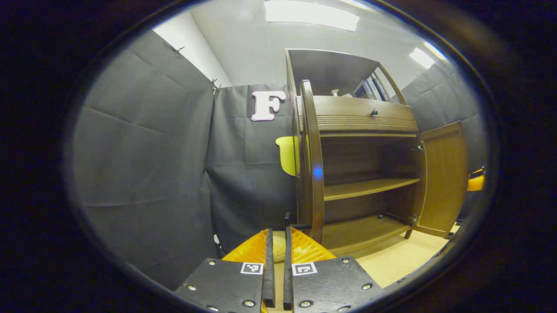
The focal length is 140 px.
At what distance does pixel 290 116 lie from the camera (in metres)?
0.48

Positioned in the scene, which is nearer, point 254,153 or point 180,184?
point 180,184

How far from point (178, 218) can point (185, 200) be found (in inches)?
2.47

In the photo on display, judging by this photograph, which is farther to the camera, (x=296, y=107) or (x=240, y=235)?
(x=240, y=235)

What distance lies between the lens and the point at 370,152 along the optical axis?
354mm

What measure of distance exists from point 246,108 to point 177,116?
0.833 feet

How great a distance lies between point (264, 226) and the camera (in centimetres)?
40.6

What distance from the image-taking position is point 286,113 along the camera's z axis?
0.48 metres

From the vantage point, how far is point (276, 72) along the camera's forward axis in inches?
40.80

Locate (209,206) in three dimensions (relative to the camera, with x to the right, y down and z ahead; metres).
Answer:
(-0.214, 0.172, 0.370)

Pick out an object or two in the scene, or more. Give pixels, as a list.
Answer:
- white wall (192, 48)

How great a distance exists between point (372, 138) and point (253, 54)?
110.4cm

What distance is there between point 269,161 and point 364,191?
11.93 inches

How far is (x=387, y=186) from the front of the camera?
191 mm

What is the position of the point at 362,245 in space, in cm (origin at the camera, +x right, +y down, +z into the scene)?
(16.6, 19.7, 18.3)

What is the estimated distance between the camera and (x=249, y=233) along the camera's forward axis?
1.308 feet

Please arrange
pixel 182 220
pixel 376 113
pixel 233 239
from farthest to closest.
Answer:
pixel 233 239, pixel 182 220, pixel 376 113

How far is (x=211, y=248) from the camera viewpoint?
31.7 cm
